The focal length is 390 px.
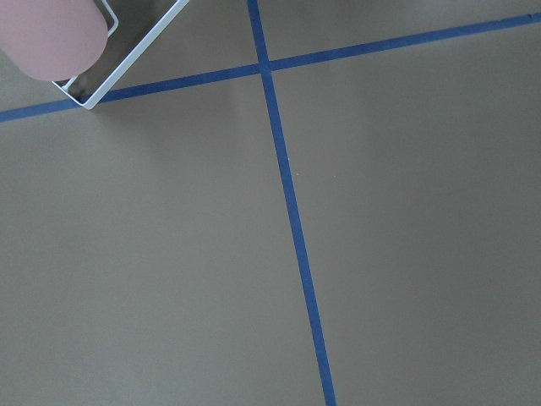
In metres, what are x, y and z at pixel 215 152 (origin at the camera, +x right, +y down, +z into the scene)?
(-0.053, -0.051, 0.381)

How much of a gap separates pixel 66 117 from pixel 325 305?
30.9 centimetres

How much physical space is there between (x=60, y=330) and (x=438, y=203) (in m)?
0.38

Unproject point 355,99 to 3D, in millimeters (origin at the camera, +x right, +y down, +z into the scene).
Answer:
(82, -103, 384)

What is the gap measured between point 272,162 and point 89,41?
184mm

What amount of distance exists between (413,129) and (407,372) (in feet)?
0.77

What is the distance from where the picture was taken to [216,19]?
0.38 m

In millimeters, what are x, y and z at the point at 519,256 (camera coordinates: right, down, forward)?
(242, 50, 381)

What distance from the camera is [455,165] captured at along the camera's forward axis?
38.3 cm

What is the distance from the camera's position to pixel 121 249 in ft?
1.24

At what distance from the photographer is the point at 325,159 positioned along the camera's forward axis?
0.38 metres

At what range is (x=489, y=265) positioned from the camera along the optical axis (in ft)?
1.25

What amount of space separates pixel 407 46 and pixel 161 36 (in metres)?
0.24

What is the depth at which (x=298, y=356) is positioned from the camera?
377 millimetres

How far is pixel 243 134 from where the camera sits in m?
0.38

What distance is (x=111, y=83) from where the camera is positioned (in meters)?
0.38

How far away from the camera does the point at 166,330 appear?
37.6 centimetres

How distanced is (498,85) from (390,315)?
9.78 inches
